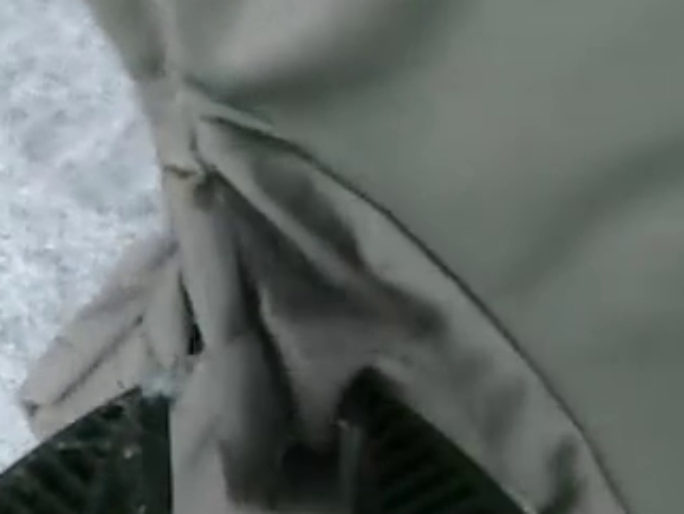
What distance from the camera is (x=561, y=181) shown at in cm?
12.4

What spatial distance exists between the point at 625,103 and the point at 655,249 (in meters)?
0.020

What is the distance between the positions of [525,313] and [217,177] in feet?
0.150

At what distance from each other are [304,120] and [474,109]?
0.021m

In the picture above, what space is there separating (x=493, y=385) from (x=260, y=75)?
55 mm

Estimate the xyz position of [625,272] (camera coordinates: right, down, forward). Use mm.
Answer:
(36, 2, 130)

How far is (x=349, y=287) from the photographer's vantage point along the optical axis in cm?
13.4

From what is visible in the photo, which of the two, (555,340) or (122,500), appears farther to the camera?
(555,340)

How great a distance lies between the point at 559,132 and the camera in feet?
0.397

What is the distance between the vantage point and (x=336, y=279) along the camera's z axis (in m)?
0.133

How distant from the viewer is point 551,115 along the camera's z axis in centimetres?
12.0

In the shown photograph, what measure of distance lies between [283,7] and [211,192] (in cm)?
2.7

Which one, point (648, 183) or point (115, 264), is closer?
point (648, 183)

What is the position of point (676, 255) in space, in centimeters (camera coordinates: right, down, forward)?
(4.2, 0.0, 12.7)

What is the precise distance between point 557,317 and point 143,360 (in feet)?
0.193

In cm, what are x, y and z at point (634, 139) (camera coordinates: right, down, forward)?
(3.4, -1.4, 12.1)

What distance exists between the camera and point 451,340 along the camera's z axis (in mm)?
137

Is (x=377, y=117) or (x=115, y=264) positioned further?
(x=115, y=264)

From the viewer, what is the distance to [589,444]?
0.145 m

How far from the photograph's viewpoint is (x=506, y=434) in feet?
0.469

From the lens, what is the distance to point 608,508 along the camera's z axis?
14.9 cm
